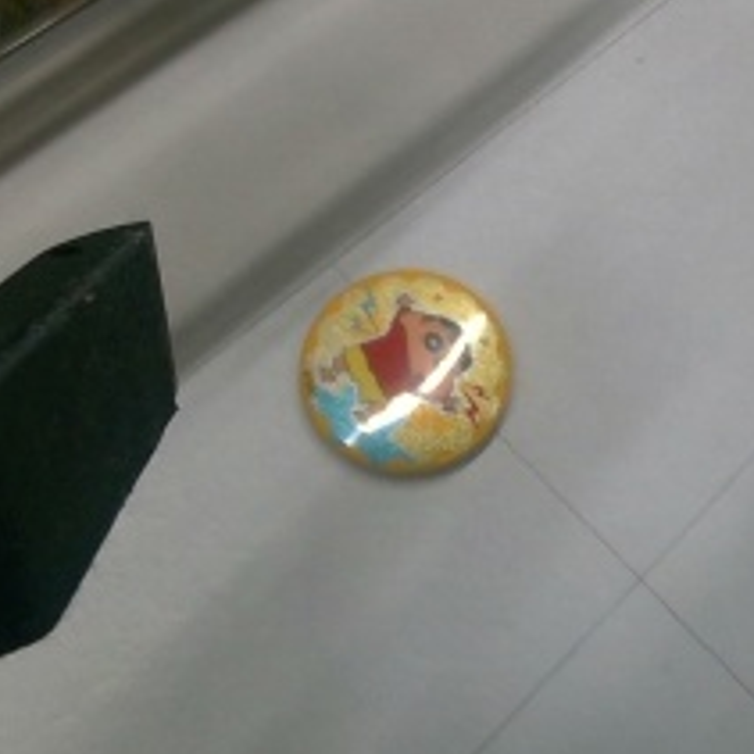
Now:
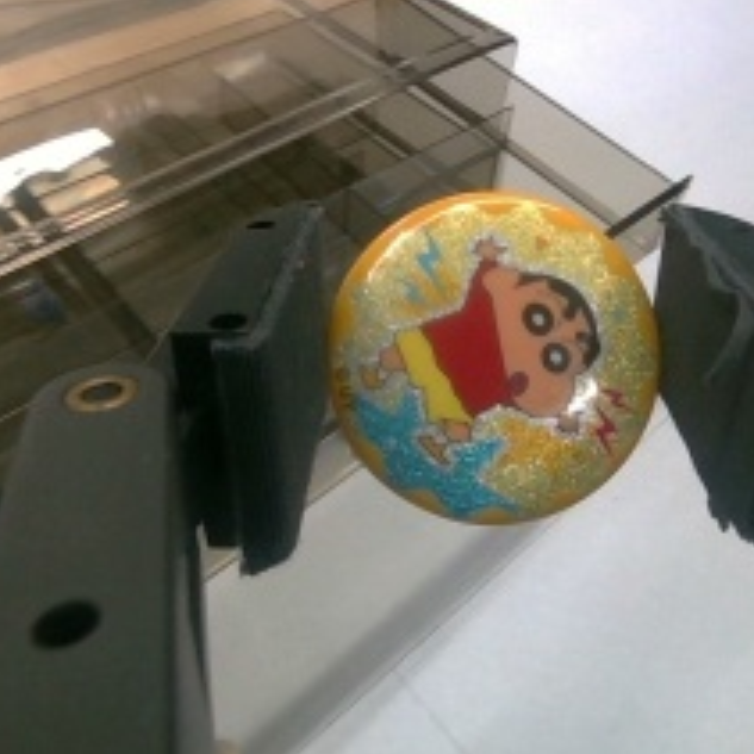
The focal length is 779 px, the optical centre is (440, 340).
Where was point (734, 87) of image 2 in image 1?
out of view
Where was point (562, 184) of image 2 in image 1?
out of view
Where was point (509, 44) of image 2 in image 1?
out of view
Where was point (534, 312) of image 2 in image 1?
moved
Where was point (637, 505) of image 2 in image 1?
[669, 66]
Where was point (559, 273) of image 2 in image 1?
moved
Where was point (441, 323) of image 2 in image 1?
moved
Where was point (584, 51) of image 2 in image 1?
out of view
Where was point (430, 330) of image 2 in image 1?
moved
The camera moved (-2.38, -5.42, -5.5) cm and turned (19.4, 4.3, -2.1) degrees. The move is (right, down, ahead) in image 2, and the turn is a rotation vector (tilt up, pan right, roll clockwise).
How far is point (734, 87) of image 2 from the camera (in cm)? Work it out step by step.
Same point in image 1: out of view, so can't triangulate
Depth ≈ 45.7 cm
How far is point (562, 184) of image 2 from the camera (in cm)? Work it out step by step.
Same point in image 1: out of view, so can't triangulate
Depth ≈ 26.0 cm
